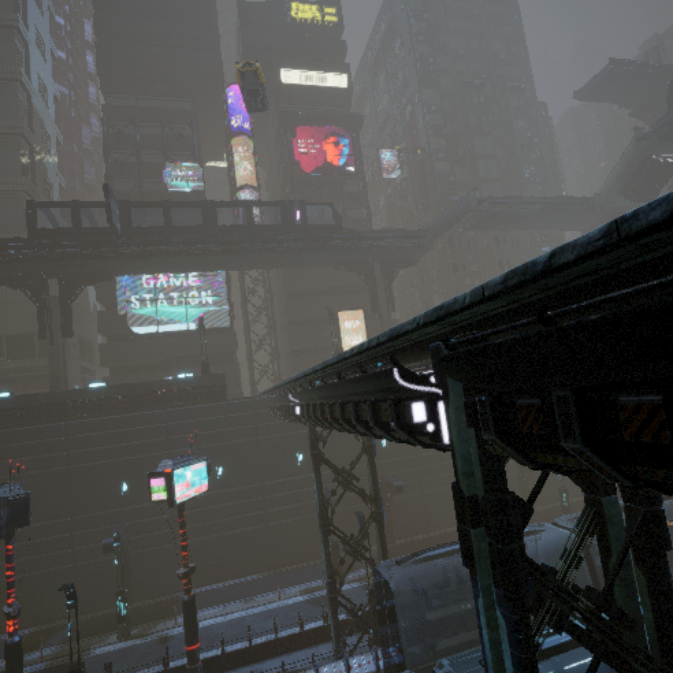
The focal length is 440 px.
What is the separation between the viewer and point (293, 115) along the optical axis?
47.4m

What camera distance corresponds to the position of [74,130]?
6993 centimetres

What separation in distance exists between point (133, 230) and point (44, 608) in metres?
25.1

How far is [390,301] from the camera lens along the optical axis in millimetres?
39785

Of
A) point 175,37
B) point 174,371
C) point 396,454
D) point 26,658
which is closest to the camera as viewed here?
point 26,658

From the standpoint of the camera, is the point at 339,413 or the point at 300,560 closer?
the point at 339,413

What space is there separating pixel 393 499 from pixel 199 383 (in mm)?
16885

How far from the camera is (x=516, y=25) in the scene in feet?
195

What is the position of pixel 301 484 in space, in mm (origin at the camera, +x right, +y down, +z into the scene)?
(-2495, 10761, 31575)

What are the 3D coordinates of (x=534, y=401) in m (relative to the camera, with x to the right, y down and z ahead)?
(2.10, 0.69, 4.58)

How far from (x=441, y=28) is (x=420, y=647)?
2560 inches

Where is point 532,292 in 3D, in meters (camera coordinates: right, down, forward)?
(1.82, -0.41, 4.02)

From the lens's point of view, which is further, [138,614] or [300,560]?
[300,560]

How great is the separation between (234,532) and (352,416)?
23487mm

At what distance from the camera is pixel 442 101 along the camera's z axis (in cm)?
5209

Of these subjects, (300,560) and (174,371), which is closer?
(300,560)

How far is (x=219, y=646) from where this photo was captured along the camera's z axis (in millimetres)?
21394

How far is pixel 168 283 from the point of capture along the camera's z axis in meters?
41.8

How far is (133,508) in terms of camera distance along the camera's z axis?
28.8m

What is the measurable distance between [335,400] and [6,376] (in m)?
40.9

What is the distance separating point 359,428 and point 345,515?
2291 centimetres

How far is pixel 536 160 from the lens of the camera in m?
54.2

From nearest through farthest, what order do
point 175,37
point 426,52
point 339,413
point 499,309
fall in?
point 499,309 < point 339,413 < point 175,37 < point 426,52
